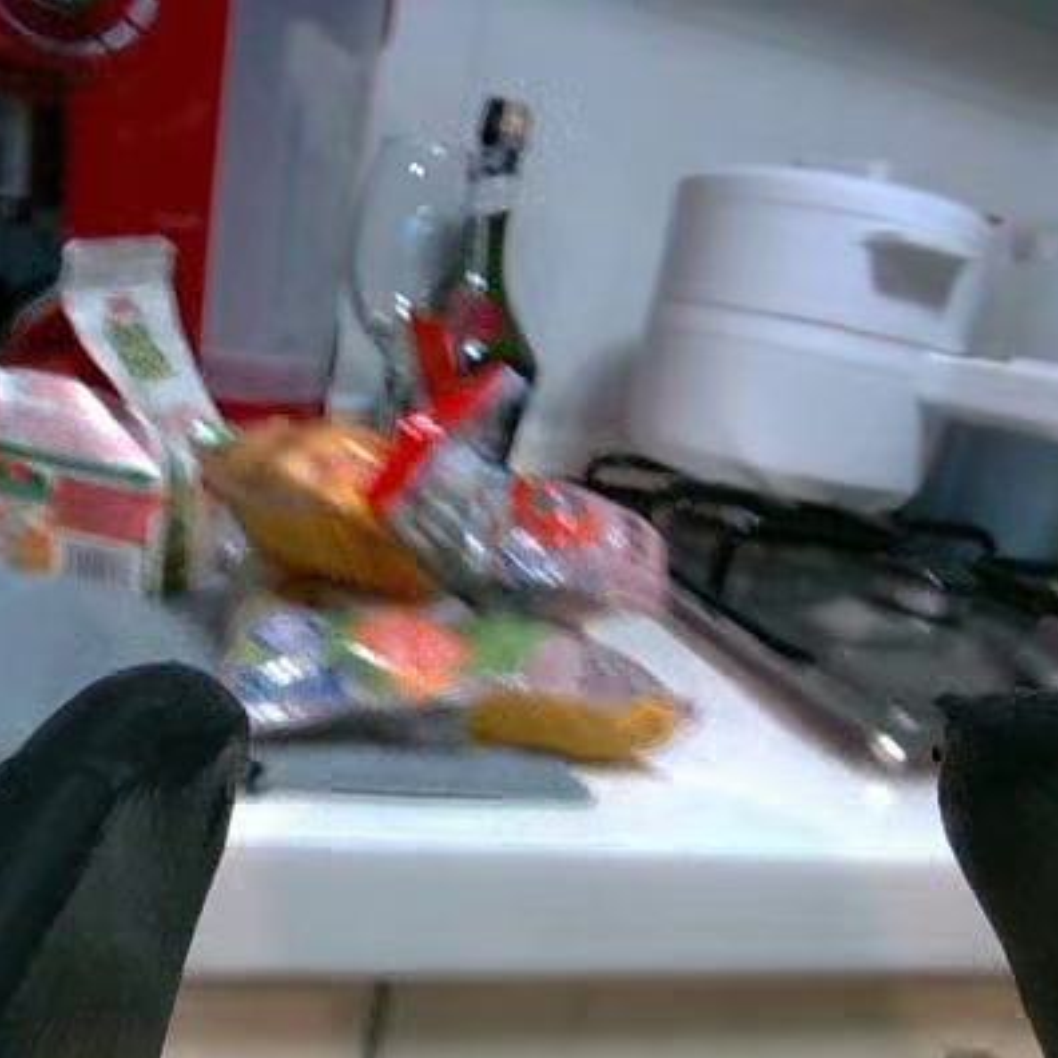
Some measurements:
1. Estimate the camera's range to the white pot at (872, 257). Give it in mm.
564 mm
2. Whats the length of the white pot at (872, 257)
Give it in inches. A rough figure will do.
7 in
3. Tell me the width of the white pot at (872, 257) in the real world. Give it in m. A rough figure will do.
0.08 m
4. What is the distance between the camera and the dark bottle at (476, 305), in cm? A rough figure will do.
66 cm
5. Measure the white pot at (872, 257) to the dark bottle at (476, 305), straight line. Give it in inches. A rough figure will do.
9 in
